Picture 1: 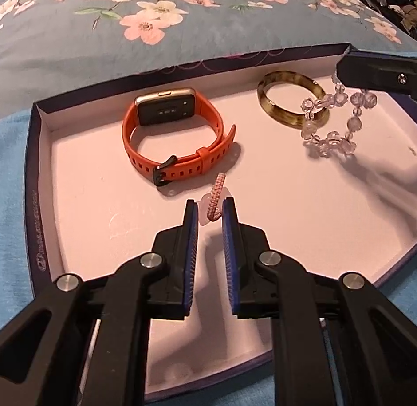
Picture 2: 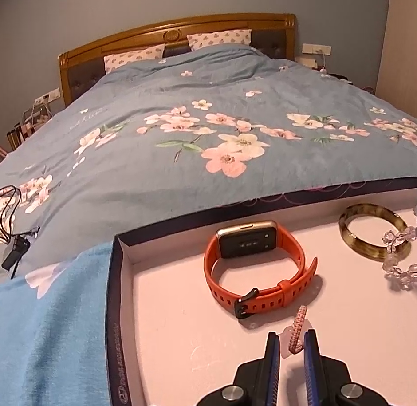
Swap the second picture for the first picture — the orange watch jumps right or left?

Left.

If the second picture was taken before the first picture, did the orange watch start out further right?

Yes.

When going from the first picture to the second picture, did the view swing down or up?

Up.

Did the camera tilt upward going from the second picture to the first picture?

No.

